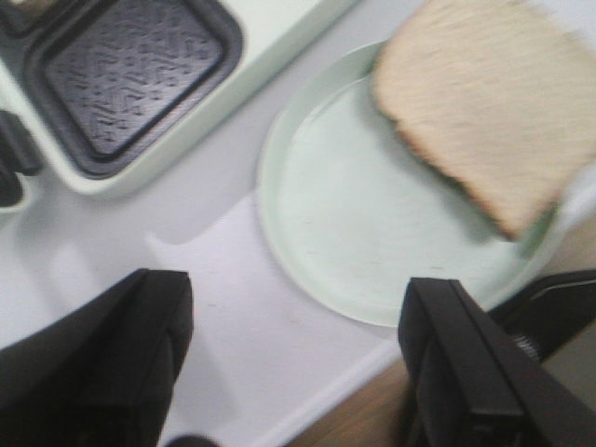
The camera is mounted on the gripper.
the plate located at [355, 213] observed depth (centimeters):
30.1
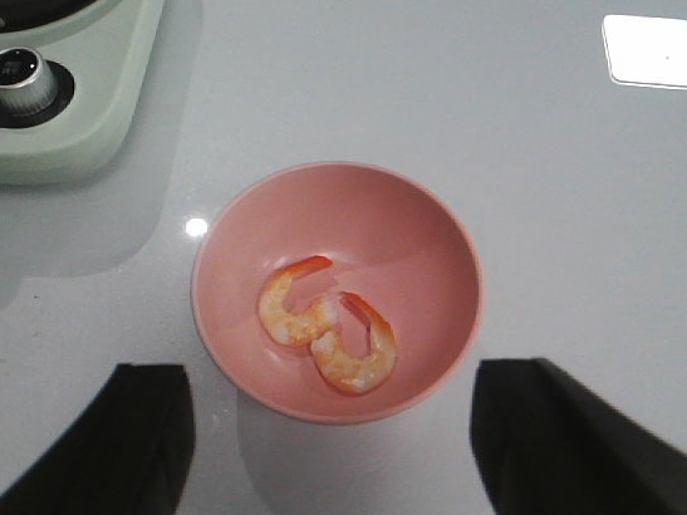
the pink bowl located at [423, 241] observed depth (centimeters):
32.3
